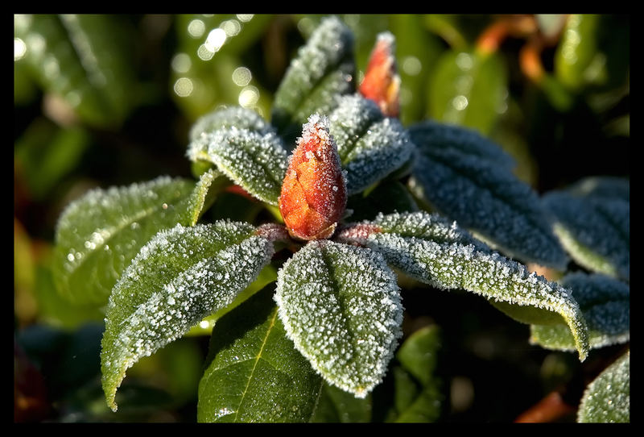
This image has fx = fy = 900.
camera range to the leaf with white frost edge located at x=472, y=270 (meters): 0.22
